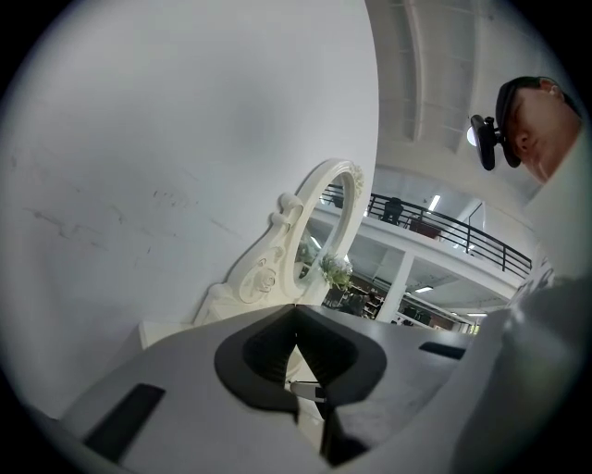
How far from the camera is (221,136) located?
0.20m

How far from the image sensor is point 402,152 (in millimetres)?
3475

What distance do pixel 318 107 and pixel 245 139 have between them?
0.29 metres

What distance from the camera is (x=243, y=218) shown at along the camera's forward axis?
307mm

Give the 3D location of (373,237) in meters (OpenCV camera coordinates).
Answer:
(1.809, 0.000, 3.000)

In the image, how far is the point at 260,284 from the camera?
0.35 meters

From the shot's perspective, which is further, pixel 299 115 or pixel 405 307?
pixel 405 307

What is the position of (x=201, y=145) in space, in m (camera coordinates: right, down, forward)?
(-0.154, -0.151, 0.180)

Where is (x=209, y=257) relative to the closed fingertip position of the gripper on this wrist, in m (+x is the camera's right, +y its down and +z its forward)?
(-0.188, -0.010, 0.156)

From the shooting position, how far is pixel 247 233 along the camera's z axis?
1.077 ft

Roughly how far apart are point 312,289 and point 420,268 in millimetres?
3783

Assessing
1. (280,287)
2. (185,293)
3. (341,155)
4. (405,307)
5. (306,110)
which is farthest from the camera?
(405,307)

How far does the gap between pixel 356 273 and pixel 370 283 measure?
2.565ft

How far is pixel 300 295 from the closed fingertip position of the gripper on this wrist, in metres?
0.52

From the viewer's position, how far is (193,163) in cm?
18.3

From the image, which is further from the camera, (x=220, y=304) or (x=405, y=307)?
(x=405, y=307)

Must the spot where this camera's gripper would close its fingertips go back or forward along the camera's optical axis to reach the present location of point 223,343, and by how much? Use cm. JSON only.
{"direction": "back", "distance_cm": 5.4}

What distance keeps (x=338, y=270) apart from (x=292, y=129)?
54.7cm

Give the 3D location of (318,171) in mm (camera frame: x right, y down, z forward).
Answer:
(75, -212, 422)

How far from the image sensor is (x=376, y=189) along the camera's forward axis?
481.6cm

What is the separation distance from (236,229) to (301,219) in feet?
0.57

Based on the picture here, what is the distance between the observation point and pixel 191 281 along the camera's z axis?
24.4 centimetres

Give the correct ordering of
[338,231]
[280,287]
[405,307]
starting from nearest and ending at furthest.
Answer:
[280,287] → [338,231] → [405,307]

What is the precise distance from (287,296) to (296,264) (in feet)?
0.63

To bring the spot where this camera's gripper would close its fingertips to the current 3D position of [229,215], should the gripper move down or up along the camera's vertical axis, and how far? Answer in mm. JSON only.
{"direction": "up", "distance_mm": 100}

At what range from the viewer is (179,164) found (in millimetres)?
166

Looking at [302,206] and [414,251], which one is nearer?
[302,206]
